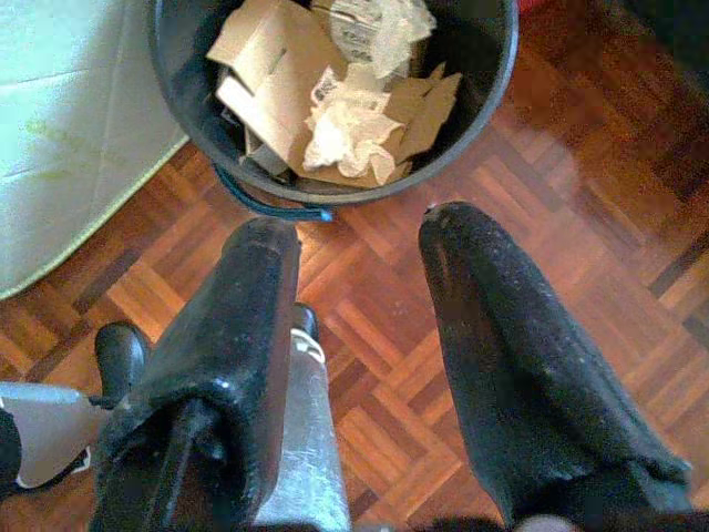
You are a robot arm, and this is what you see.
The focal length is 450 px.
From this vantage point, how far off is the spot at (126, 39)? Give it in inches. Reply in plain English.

Roughly 16.1 inches.

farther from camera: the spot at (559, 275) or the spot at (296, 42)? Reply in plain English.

It would be the spot at (559, 275).

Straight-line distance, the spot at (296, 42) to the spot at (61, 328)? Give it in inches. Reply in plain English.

My estimate is 20.1 inches.

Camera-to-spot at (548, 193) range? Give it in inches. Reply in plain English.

Its depth is about 25.2 inches.

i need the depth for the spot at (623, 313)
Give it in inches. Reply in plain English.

Close to 25.7 inches.

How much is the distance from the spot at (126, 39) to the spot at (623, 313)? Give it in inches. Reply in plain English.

They're about 28.2 inches apart.

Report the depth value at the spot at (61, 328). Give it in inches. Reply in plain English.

Maybe 24.7 inches.

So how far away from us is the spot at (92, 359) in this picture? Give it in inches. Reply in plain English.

I'd estimate 24.8 inches.

